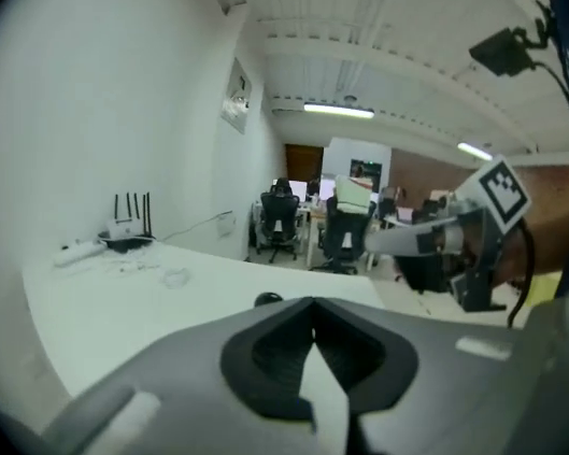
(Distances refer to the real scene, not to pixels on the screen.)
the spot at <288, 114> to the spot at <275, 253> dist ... 2.91 meters
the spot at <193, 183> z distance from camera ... 1.13 meters
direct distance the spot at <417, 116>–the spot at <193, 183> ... 3.90 meters
